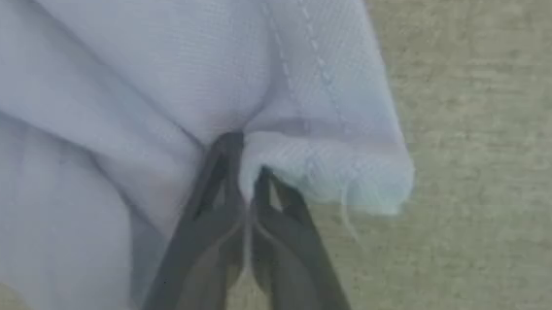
Q: 5 cm: is the spot at pixel (2, 15) farther than that from the camera?
A: yes
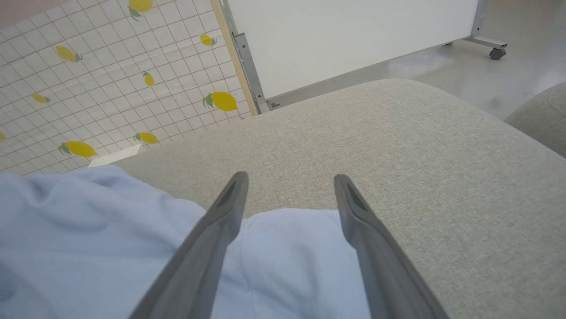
Q: 40 cm: is the spot at pixel (44, 73) farther than that from the camera?
A: yes
